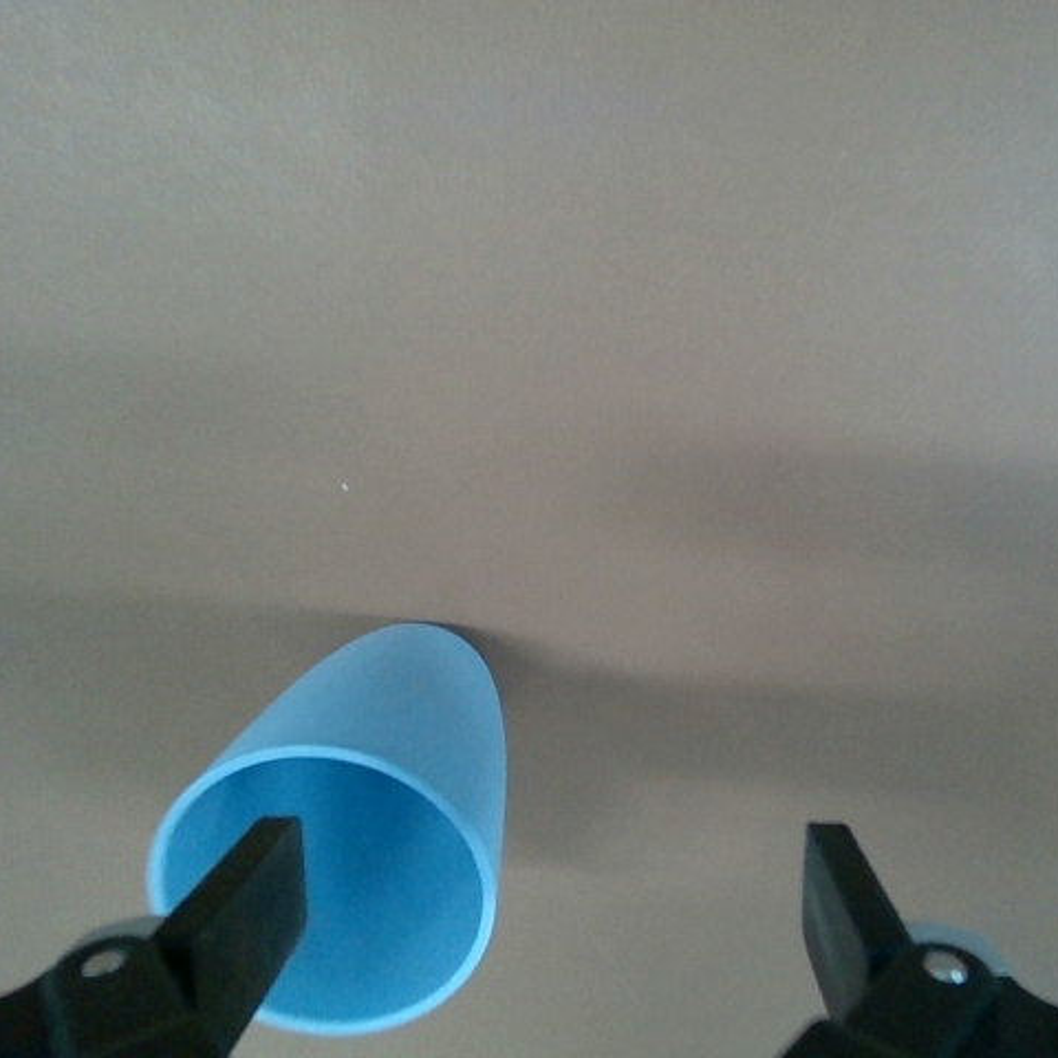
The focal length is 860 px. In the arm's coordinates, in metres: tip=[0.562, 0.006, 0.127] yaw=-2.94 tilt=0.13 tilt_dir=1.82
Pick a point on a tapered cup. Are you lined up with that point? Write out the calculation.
Tapered cup: pixel (351, 884)
Where the gripper would land: (579, 616)
Gap right in the image ≈ -0.065 m
Gap up in the image ≈ -0.058 m
Image right, in the arm's axes = (cos(yaw), sin(yaw)) = (cos(-2.94), sin(-2.94)) = (-0.980, -0.200)
Image up, in the arm's axes = (-sin(yaw), cos(yaw)) = (0.200, -0.980)
Move = gap right × image right + gap up × image up = -0.065 × (-0.980, -0.200) + (-0.058) × (0.200, -0.980) = (0.052, 0.070) m
New position = tip + move = (0.562, 0.006) + (0.052, 0.070) = (0.614, 0.076) m
Distance to move = √(0.052² + 0.070²) = 0.087 m
Lined up (within 0.02 m)? 0.087 ≥ 0.02, so no
